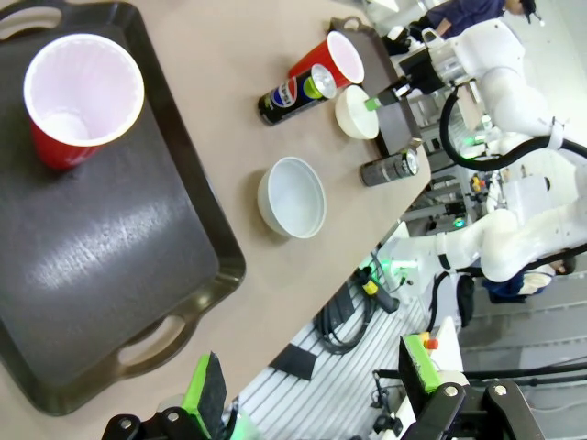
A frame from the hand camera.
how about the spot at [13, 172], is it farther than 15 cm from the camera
yes

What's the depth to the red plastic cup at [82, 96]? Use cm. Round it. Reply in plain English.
The red plastic cup at [82, 96] is at a depth of 24 cm.

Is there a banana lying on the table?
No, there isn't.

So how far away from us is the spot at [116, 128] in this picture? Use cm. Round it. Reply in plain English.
The depth of the spot at [116, 128] is 24 cm.

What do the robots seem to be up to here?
Handling or sorting tableware and cans

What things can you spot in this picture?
Cups, bowls, cans, trays, robot arms, cables

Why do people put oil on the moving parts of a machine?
Oil reduces friction, so the parts move smoothly and wear out more slowly.

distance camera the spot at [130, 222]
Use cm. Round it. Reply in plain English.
Looking through the camera, the spot at [130, 222] is about 33 cm away.

